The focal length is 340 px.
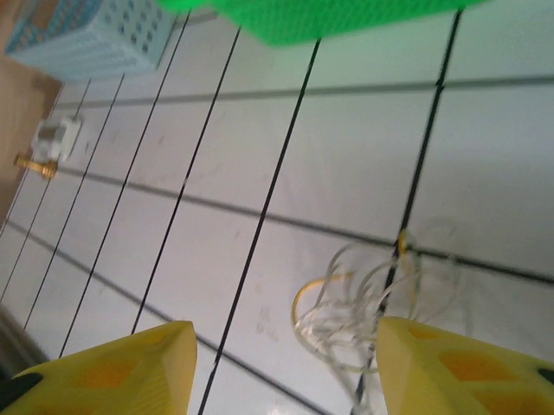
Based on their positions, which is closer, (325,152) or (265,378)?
(265,378)

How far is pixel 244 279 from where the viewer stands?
24.4 centimetres

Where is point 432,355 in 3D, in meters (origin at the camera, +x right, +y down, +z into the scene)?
(0.031, 0.029, 0.068)

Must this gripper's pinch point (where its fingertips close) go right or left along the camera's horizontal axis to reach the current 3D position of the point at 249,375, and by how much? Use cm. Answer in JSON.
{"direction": "left", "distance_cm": 1.9}

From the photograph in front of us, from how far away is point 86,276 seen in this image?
1.186ft

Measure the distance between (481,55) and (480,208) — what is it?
0.091 metres

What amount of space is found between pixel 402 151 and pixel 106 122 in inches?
15.09

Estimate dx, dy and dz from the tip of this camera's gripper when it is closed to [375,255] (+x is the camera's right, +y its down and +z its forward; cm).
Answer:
(5.4, -0.9, 10.3)

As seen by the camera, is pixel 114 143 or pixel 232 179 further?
pixel 114 143

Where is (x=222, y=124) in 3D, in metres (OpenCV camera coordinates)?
(-0.049, -0.078, 0.306)

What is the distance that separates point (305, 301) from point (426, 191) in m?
0.096

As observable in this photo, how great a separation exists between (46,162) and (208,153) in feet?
1.044

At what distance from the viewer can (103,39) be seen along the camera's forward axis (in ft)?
1.160

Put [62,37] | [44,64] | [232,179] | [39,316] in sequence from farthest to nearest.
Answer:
[44,64], [39,316], [62,37], [232,179]

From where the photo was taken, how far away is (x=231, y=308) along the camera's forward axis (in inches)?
9.55

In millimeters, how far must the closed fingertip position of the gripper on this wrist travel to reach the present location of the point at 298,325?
123

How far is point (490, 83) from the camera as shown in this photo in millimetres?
186

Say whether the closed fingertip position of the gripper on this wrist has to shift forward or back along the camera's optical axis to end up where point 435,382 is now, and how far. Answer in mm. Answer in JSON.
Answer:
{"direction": "back", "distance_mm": 33}

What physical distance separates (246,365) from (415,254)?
12.8 cm

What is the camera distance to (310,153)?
0.242 meters

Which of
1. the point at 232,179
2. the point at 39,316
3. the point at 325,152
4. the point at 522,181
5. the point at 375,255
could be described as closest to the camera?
the point at 522,181

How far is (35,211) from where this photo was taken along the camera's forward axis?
0.487 m

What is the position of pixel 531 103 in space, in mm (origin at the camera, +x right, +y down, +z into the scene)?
(130, -55, 172)

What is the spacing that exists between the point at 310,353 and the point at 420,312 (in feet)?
0.223

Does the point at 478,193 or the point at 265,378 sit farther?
the point at 265,378

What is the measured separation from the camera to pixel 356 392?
180mm

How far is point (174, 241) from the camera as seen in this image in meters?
0.297
